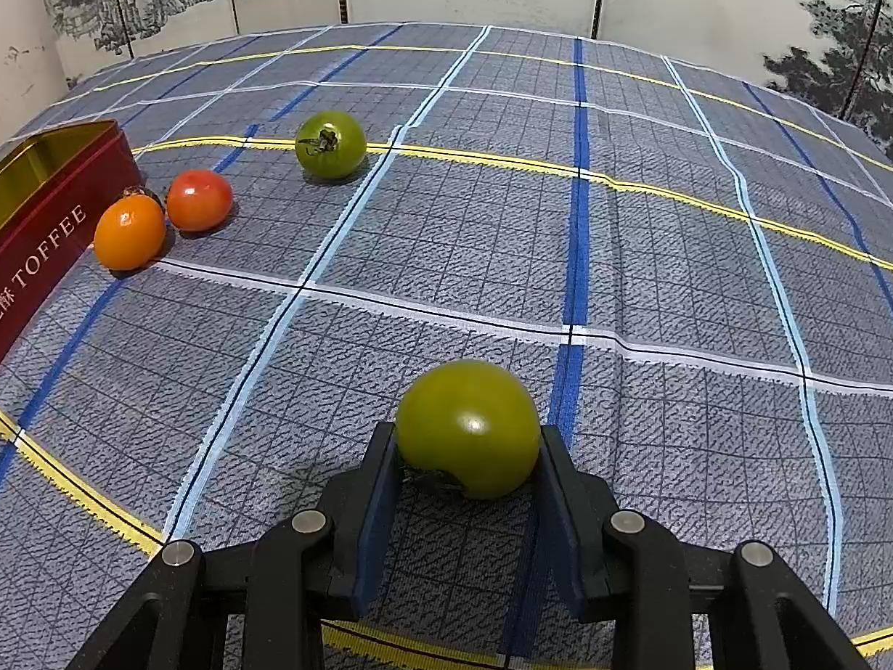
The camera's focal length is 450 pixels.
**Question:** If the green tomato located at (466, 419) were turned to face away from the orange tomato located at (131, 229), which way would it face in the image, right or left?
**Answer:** right

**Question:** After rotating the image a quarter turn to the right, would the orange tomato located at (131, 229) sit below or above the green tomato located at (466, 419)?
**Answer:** above

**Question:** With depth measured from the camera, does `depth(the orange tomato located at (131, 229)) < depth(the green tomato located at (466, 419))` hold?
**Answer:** no

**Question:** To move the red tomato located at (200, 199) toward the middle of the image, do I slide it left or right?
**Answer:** right

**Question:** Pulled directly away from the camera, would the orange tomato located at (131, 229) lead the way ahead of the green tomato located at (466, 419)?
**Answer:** yes

